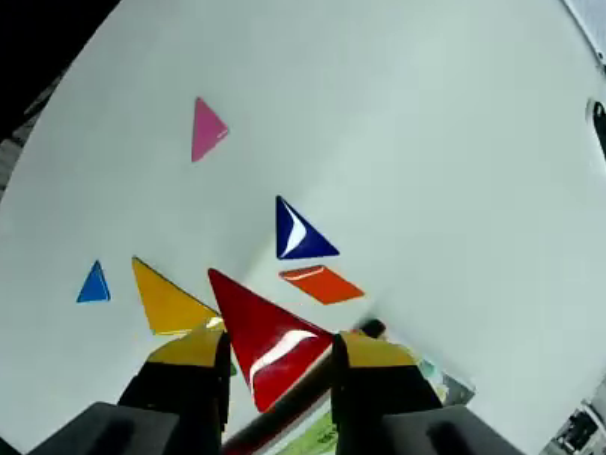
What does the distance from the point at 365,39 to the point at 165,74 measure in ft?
0.44

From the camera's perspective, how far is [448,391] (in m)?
0.26

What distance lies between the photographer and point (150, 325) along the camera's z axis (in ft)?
0.65

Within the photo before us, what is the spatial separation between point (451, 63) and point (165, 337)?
296 mm

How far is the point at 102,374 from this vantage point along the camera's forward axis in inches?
7.80

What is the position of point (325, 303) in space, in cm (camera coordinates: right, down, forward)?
(1.6, 5.4, 22.1)

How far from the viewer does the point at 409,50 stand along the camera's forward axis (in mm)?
193

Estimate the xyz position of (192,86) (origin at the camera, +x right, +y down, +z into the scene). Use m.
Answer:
(-0.067, -0.085, 0.169)

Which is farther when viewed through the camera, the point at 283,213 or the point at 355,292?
the point at 355,292

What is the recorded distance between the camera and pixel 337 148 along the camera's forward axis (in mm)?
198

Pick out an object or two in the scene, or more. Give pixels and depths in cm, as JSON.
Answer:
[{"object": "dark pen", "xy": [298, 403], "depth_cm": 23.7}, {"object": "pink triangle", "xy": [207, 129], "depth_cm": 17.7}, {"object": "small light blue triangle", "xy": [95, 283], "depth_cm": 18.2}, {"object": "yellow triangle", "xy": [168, 298], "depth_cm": 19.6}, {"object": "pattern sheet", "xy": [313, 452], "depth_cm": 23.1}, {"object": "white table", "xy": [425, 96], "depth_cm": 20.4}]

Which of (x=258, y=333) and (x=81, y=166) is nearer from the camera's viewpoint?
(x=258, y=333)

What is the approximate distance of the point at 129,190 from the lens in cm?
17.5

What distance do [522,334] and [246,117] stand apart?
38.2 cm

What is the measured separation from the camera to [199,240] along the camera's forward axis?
7.55 inches

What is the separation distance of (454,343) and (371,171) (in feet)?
0.62

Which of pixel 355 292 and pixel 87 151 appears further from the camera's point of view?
pixel 355 292

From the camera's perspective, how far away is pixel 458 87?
0.684 ft
